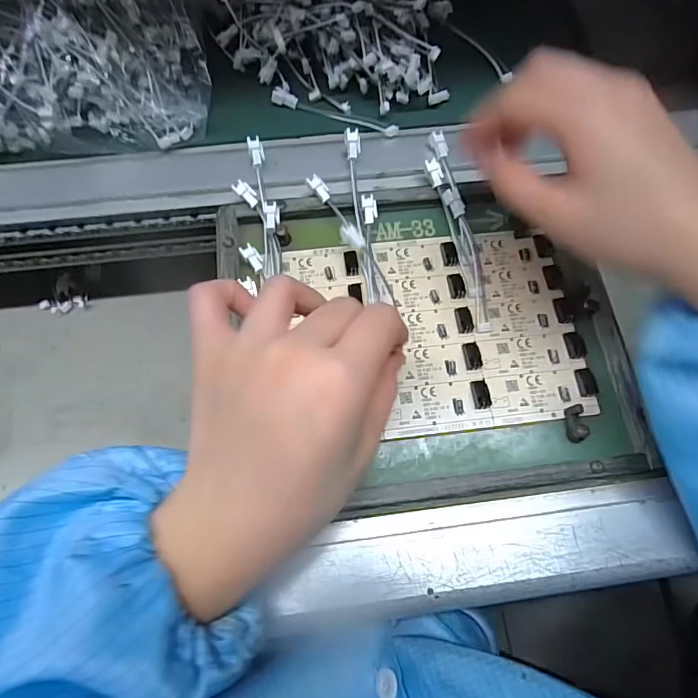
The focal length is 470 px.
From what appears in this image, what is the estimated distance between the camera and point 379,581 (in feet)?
0.78

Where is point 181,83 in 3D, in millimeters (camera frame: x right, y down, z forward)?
(-123, -194, 343)

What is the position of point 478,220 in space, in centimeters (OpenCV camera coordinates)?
(8.9, -8.9, 32.2)

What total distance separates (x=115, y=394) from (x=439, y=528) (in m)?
0.30

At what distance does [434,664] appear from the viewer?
1.026 feet

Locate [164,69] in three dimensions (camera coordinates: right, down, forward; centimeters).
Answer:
(-13.2, -20.0, 33.5)

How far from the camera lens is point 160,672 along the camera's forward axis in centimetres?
15.0

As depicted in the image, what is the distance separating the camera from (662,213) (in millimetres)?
203

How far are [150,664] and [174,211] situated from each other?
26.9 centimetres

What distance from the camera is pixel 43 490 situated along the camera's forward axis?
177 millimetres

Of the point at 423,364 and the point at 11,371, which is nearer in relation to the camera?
the point at 423,364

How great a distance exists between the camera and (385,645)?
0.34 metres

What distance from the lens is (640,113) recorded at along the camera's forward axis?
0.20m

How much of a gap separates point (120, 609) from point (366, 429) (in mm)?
106

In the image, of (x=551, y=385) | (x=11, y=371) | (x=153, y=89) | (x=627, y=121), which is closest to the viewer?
(x=627, y=121)

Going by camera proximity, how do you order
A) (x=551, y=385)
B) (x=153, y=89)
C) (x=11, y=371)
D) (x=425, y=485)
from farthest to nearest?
(x=11, y=371) → (x=153, y=89) → (x=551, y=385) → (x=425, y=485)

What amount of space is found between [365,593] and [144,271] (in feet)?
1.07

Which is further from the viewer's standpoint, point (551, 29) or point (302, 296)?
point (551, 29)

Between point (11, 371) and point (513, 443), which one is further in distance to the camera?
point (11, 371)

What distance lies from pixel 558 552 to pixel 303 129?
326 mm

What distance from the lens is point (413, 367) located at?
0.29m

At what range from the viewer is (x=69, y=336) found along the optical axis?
1.338ft

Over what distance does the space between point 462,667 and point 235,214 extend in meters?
0.33
